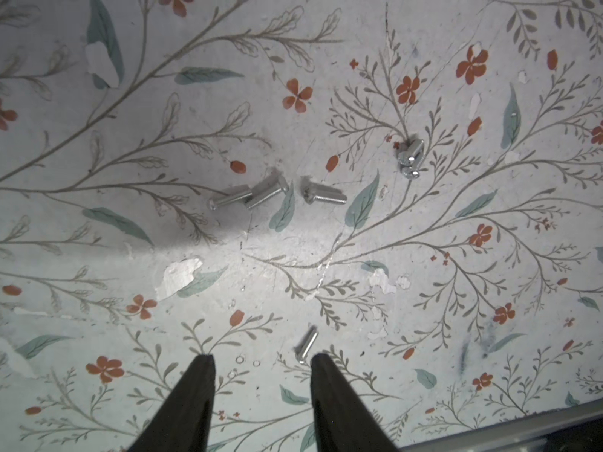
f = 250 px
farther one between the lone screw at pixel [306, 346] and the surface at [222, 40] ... the lone screw at pixel [306, 346]
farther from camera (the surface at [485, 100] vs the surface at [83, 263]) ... the surface at [485, 100]
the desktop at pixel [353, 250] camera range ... 0.157 meters
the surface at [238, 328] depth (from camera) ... 0.151 meters
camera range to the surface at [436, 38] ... 0.134 meters
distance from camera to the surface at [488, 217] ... 0.176 meters
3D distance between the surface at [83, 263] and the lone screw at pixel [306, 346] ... 0.135 meters
